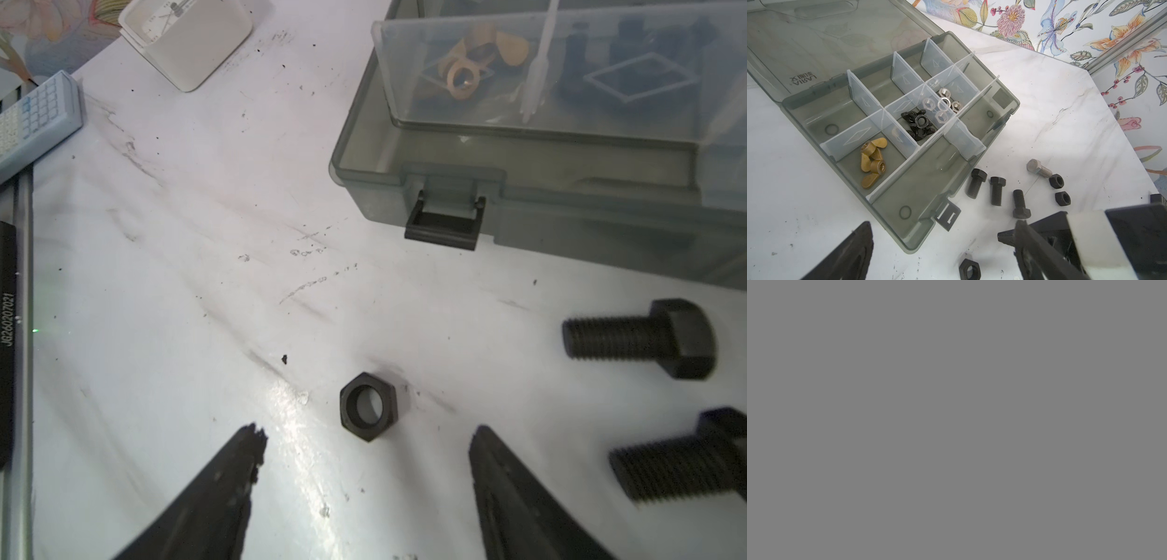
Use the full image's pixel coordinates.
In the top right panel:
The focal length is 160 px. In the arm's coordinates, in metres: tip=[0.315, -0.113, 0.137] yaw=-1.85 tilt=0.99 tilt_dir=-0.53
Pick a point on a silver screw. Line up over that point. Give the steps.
Silver screw: pixel (1038, 168)
Going straight down, the gripper lands at: (906, 230)
Error right in the picture ≈ 0.233 m
Error up in the picture ≈ 0.094 m
Picture right, in the arm's axes = (cos(yaw), sin(yaw)) = (cos(-1.85), sin(-1.85)) = (-0.276, -0.961)
Picture up, in the arm's axes = (-sin(yaw), cos(yaw)) = (0.961, -0.276)
Move = error right × picture right + error up × picture up = 0.233 × (-0.276, -0.961) + 0.094 × (0.961, -0.276) = (0.026, -0.250) m
New position = tip + move = (0.315, -0.113) + (0.026, -0.250) = (0.341, -0.363) m
Length of the move = √(0.026² + (-0.250)²) = 0.251 m
Lined up already (within 0.02 m)? 0.251 ≥ 0.02, so no
